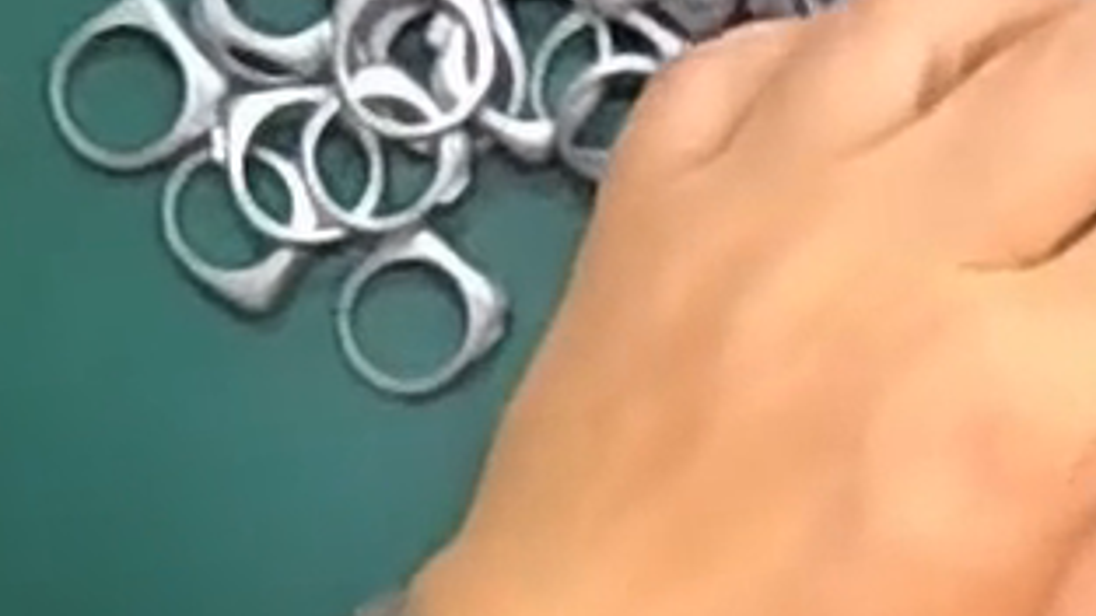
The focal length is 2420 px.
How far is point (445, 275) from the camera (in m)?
0.326
